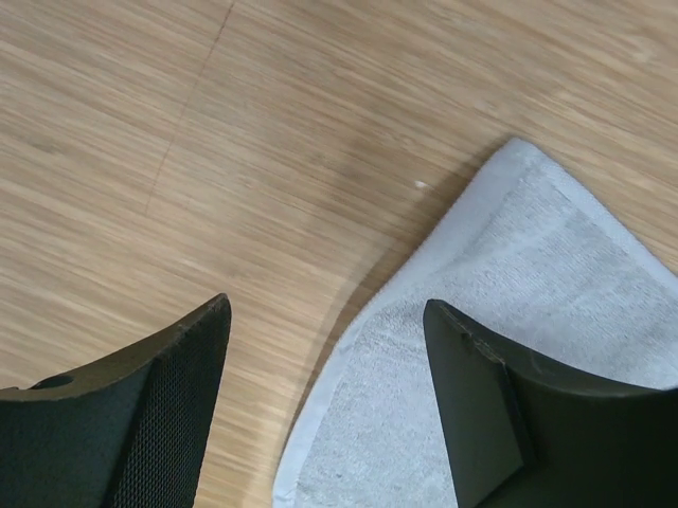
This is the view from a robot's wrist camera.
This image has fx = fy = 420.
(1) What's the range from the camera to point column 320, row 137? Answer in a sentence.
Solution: As far as I can tell, point column 320, row 137 is 17.8 centimeters from the camera.
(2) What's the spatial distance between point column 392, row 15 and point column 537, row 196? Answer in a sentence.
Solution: A string stretched from point column 392, row 15 to point column 537, row 196 would measure 9.6 centimeters.
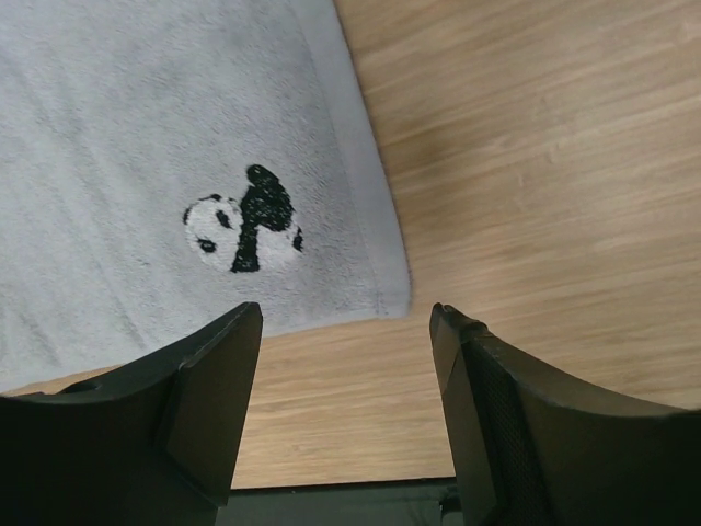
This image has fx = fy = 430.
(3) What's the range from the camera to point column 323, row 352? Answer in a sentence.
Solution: As far as I can tell, point column 323, row 352 is 22.6 centimeters from the camera.
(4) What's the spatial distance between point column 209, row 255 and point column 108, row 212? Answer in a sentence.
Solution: A string stretched from point column 209, row 255 to point column 108, row 212 would measure 5.9 centimeters.
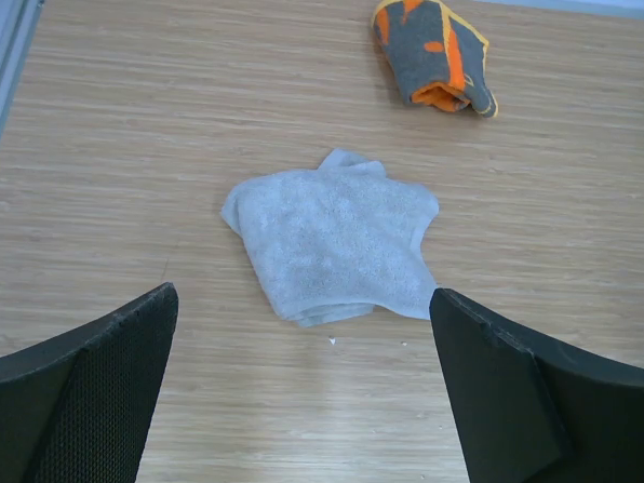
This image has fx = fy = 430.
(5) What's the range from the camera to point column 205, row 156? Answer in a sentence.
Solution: As far as I can tell, point column 205, row 156 is 42.6 centimeters from the camera.
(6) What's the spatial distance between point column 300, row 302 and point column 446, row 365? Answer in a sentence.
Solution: A string stretched from point column 300, row 302 to point column 446, row 365 would measure 22.1 centimeters.
